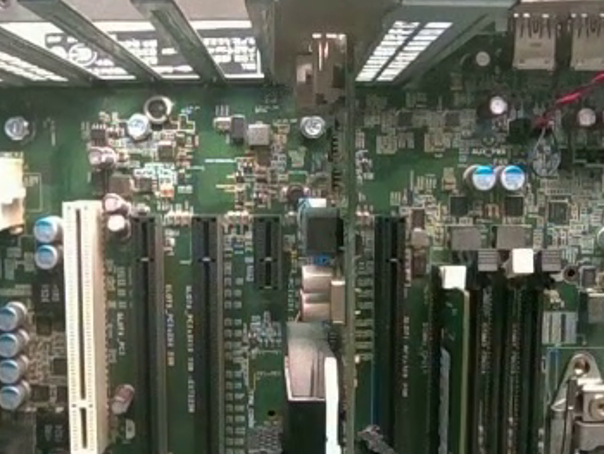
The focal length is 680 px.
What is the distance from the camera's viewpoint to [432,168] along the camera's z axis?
0.23 metres

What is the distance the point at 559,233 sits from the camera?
0.764 feet

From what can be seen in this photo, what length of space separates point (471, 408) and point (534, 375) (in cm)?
2.4

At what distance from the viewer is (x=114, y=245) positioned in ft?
0.75

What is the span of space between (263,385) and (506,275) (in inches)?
3.54

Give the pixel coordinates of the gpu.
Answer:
(314, 413)

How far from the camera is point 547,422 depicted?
235mm

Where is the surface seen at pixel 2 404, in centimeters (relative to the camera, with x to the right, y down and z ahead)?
(-10.2, 6.1, 22.7)

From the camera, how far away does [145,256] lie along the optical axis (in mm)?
227

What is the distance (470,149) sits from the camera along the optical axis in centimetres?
23.0

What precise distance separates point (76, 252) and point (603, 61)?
0.579 ft

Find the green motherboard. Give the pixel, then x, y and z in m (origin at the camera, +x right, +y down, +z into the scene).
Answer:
(596,163), at (0.097, -0.021, 0.228)

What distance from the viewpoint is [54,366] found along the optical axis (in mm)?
232

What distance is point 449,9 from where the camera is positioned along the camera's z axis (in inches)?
4.89

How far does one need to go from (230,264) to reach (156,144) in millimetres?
48

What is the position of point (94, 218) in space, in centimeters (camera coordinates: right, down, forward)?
(-6.8, -0.3, 22.1)
